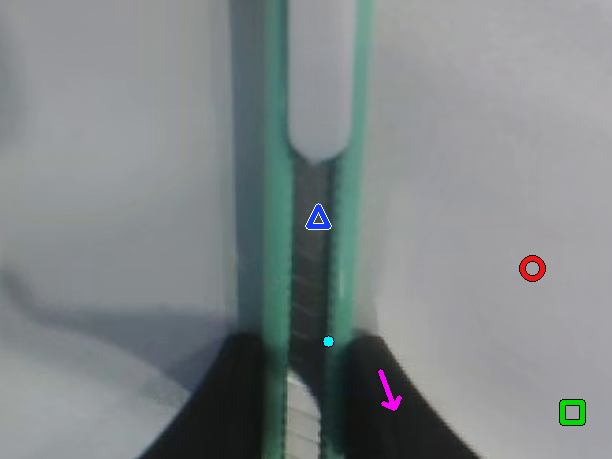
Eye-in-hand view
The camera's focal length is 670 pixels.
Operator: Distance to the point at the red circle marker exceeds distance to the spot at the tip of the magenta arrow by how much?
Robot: 1.1 in
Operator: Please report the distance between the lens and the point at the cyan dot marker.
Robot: 4.5 in
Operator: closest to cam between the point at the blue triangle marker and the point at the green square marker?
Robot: the point at the blue triangle marker
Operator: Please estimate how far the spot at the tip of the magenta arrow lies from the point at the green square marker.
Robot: 2.2 in
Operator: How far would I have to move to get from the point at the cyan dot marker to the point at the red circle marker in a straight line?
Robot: 1.5 in
